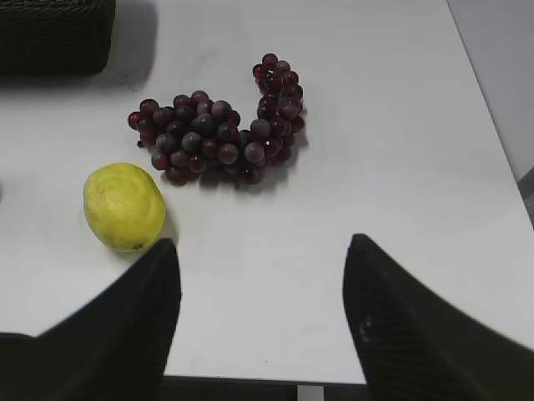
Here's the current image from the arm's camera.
Sideways distance, fingertips to the yellow fruit? I need it in cm. Number only. Positive means left.
10.5

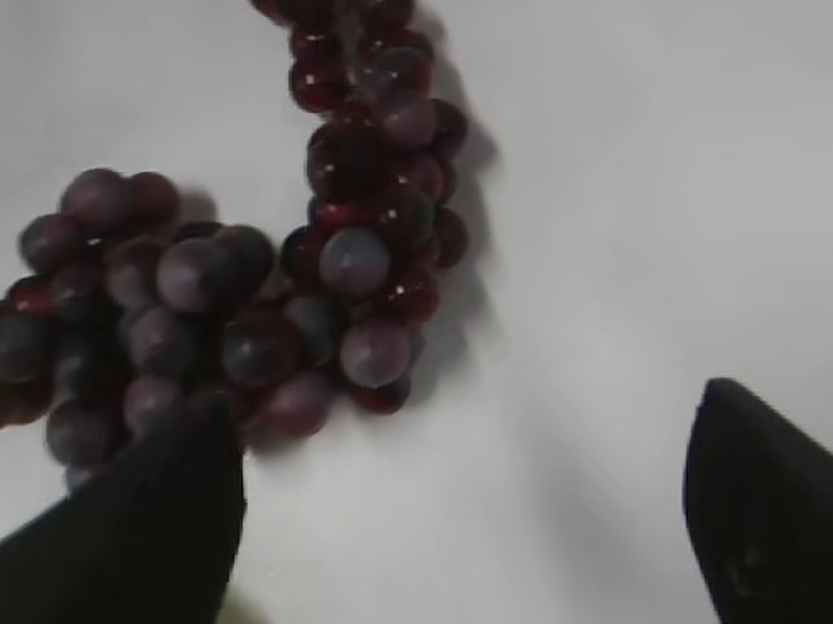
Sideways distance, fingertips to the grape near x=253, y=272? I need it in cm. Number only. Positive means left.
5.3

